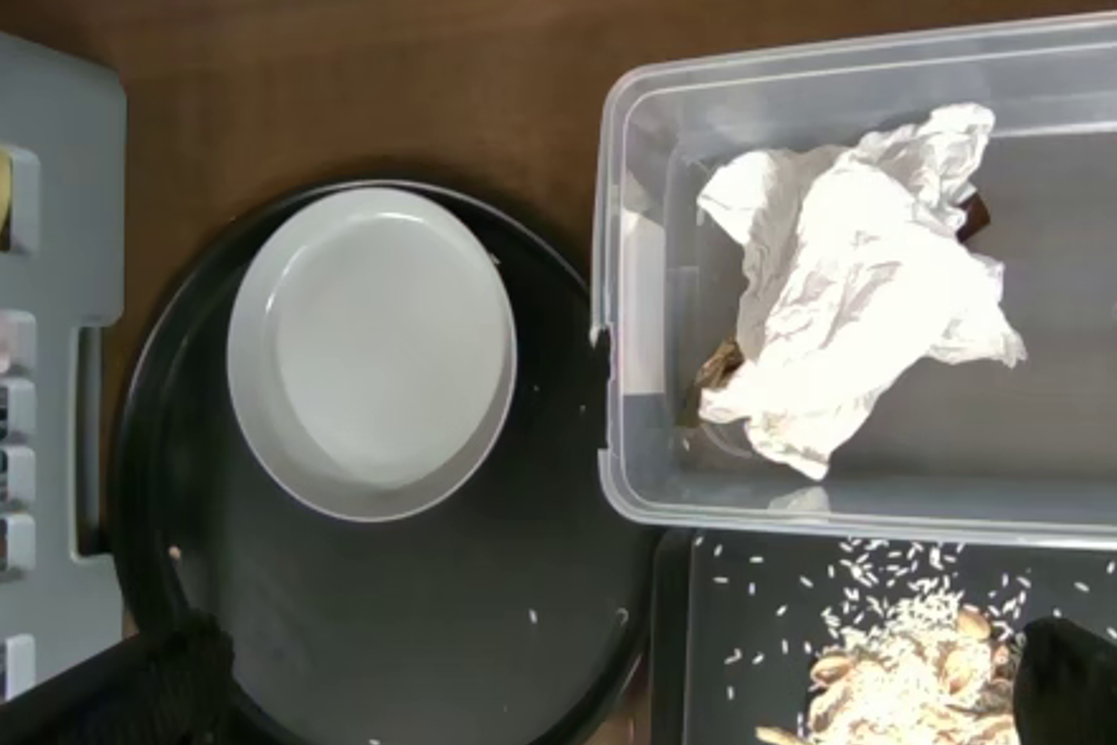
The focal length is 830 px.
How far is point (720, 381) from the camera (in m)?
0.39
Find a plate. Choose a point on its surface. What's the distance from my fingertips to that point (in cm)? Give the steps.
Where the fingertips would meet: pixel (616, 657), depth: about 9.5 cm
Plate: pixel (368, 335), depth: about 48.3 cm
Forward = object depth - fingertip depth = 48.3 - 9.5 = 38.8 cm
Right of the fingertips: about -14.6 cm
Down from the fingertips: about -4.6 cm
Straight-line distance = sqrt(forward^2 + right^2 + down^2) = sqrt(38.8^2 + (-14.6)^2 + (-4.6)^2) = 41.7 cm
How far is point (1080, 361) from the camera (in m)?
0.38
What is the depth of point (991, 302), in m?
0.36
